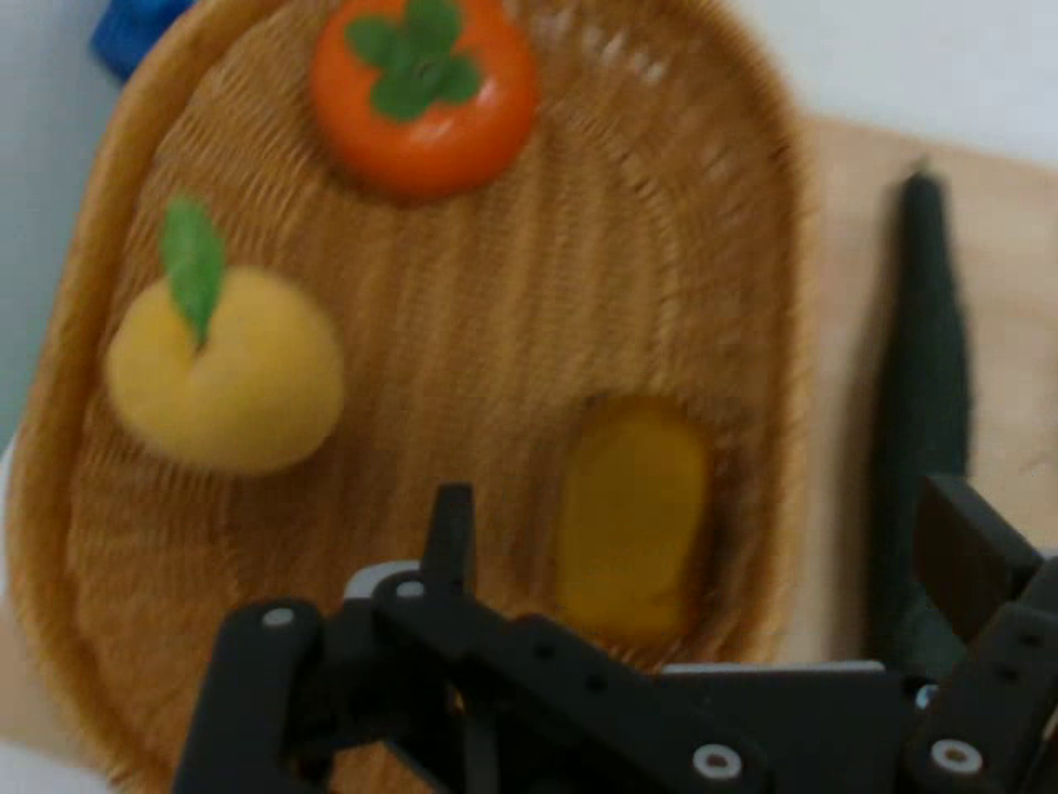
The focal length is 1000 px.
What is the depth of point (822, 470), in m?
0.39
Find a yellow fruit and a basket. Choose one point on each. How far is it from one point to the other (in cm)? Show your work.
Yellow fruit: pixel (225, 387), depth ≈ 34.3 cm
Basket: pixel (495, 330), depth ≈ 41.1 cm
Gap in the image plane ≈ 9.3 cm
Depth gap = 41.1 − 34.3 = 6.8 cm
Straight-line distance = √(gap in the image plane² + depth gap²) = √(9.3² + 6.8²) = 11.5 cm
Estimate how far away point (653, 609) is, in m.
0.33
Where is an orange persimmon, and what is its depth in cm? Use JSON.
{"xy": [427, 90], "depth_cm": 38.5}
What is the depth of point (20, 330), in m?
0.44
